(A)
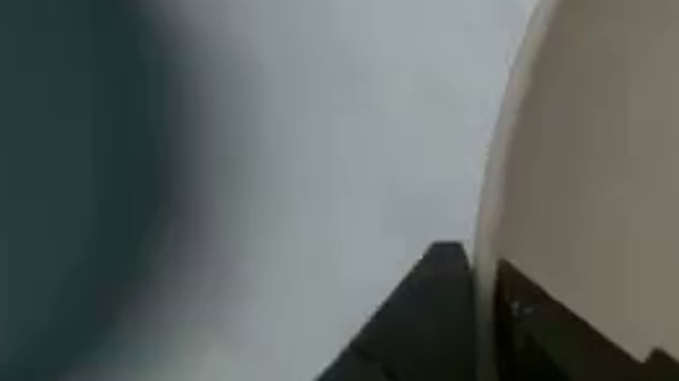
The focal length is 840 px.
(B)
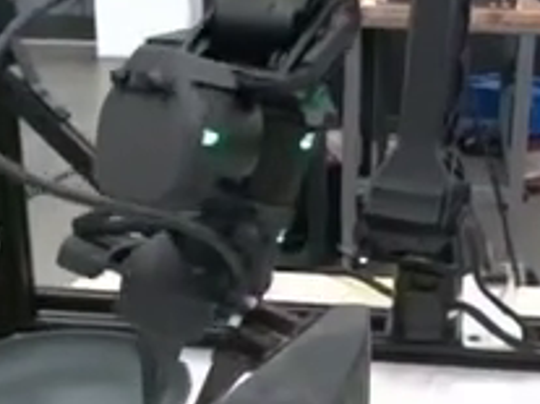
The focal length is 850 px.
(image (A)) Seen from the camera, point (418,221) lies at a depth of 22 cm.
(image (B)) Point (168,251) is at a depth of 45 cm.
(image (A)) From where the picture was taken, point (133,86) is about 26 cm away.
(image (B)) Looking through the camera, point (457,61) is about 64 cm away.
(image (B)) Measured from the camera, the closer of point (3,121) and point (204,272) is point (204,272).
